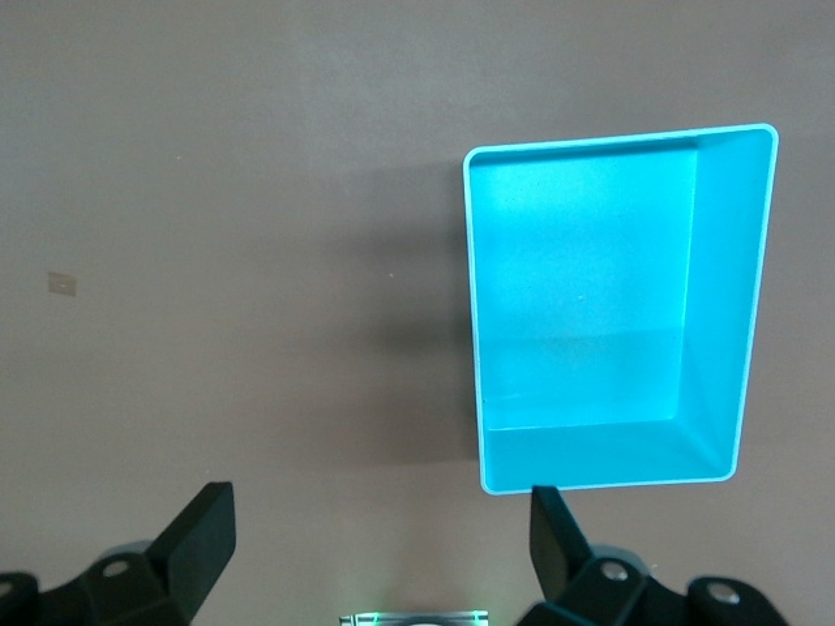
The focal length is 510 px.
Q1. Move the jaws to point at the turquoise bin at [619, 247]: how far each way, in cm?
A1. 21.5 centimeters right, then 8.8 centimeters up.

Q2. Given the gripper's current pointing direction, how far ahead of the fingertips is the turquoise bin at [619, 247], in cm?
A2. 35.6 centimeters.

